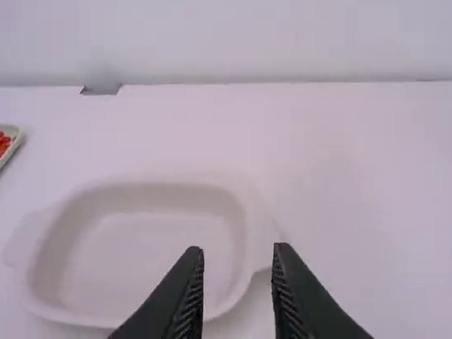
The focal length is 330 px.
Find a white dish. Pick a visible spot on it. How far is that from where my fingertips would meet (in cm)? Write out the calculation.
Where the fingertips would meet: at (240, 262), depth ≈ 9.5 cm
White dish: at (129, 192), depth ≈ 34.0 cm
Forward = object depth - fingertip depth = 34.0 - 9.5 = 24.5 cm
Right of the fingertips ≈ -11.4 cm
Down from the fingertips ≈ 1.7 cm
Distance = √(forward² + right² + down²) = √(24.5² + (-11.4)² + 1.7²) = 27.1 cm
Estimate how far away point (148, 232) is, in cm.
33.2
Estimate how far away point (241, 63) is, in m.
0.56
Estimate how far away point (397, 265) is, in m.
0.30
